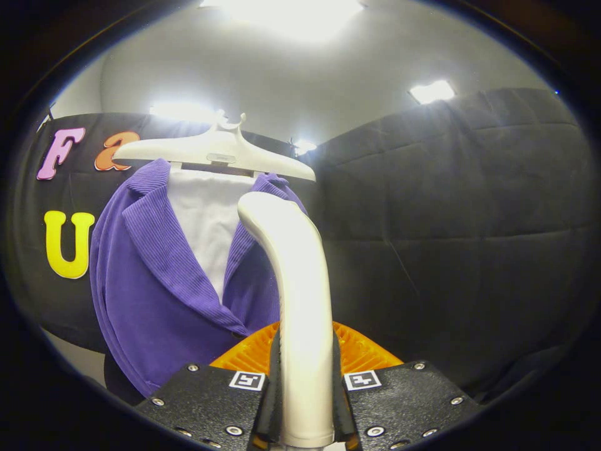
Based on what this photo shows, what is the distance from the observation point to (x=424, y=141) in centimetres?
58.1

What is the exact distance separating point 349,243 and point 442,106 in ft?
2.476

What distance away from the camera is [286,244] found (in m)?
0.130

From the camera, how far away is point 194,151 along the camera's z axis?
0.904ft

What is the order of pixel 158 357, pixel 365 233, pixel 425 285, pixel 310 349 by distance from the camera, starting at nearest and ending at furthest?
1. pixel 310 349
2. pixel 158 357
3. pixel 425 285
4. pixel 365 233

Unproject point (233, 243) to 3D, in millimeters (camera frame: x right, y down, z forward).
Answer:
(-86, 26, 254)

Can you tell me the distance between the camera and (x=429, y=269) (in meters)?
0.521

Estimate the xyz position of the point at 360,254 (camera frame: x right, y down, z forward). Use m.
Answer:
(0.223, 0.120, 0.730)

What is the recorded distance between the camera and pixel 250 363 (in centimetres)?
7.5

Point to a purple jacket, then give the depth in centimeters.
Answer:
[149, 300], 18.2 centimeters

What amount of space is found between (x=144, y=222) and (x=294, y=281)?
0.640 feet

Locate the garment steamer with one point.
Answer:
(300, 294)

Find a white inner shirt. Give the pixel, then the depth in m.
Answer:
(206, 219), 0.262 m

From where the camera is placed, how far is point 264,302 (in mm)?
254

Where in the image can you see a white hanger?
(212, 150)

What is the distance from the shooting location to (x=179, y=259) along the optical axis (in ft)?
0.683

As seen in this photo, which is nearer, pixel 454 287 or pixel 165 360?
pixel 165 360

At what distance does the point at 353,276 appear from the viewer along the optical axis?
736 mm

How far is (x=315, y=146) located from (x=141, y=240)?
110.8cm

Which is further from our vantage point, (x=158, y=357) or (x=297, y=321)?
(x=158, y=357)

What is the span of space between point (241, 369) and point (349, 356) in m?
0.054
